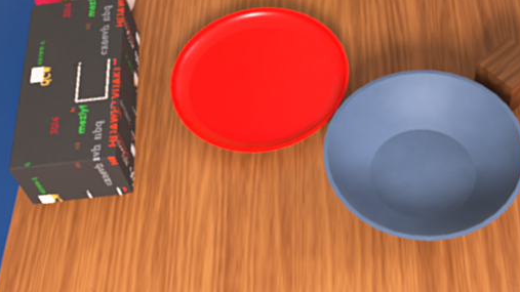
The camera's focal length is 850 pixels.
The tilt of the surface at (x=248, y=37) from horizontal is 0 deg.
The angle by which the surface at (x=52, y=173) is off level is 90 deg.
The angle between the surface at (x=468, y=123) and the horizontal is 41 deg.
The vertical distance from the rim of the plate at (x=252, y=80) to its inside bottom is 0.9 cm.
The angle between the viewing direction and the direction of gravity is 33 deg.
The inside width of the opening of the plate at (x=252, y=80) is 13.5 cm.
